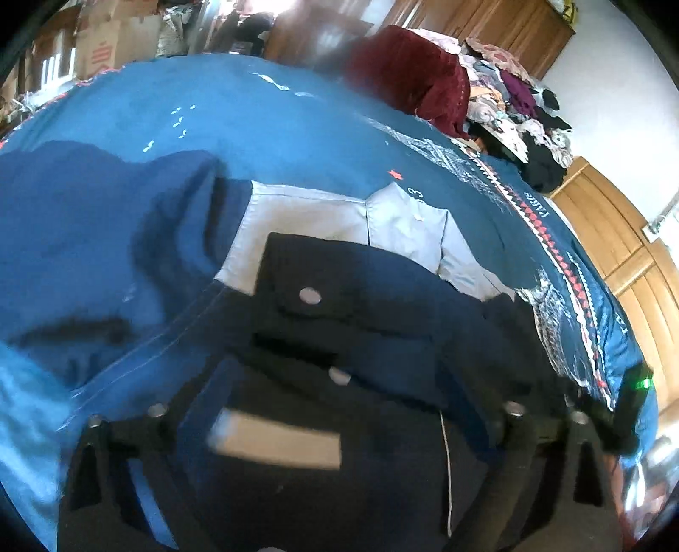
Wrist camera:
(1) Distance of point (371, 68) from the lens in centimeters? Answer in a sentence.
Solution: Looking through the camera, point (371, 68) is about 100.3 centimetres away.
(2) How much depth separates point (399, 282) from point (412, 148) in centimeters? Answer in a sentence.
Solution: Along the optical axis, point (412, 148) lies beyond point (399, 282) by 36.9 centimetres.
(3) How far off is point (365, 258) from whoever took this picture in centimeters? Answer in a sentence.
Solution: The camera is separated from point (365, 258) by 23.7 centimetres.
(4) What depth does the camera see point (416, 325) at in centimeters? Answer in a sentence.
Solution: Along the camera's viewing axis, point (416, 325) is 21.7 centimetres out.
